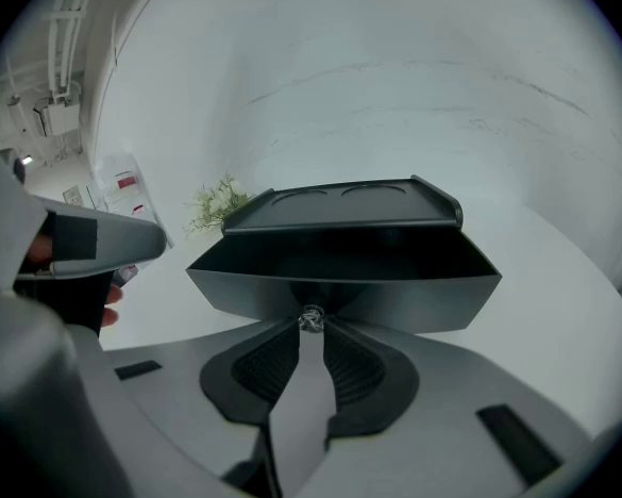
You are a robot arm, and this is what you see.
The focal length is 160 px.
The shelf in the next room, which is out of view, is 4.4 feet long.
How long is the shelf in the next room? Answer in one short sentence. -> The shelf in the next room is 4.4 feet long.
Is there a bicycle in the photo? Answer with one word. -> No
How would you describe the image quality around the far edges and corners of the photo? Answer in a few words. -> Dark and blurry, with fisheye distortion
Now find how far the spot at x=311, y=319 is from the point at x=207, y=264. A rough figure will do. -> 5 inches
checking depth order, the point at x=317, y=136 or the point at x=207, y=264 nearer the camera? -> the point at x=207, y=264
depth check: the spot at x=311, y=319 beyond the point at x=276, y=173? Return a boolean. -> false
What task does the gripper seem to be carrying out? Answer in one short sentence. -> The gripper seems to be handling a dark, open box-like container.
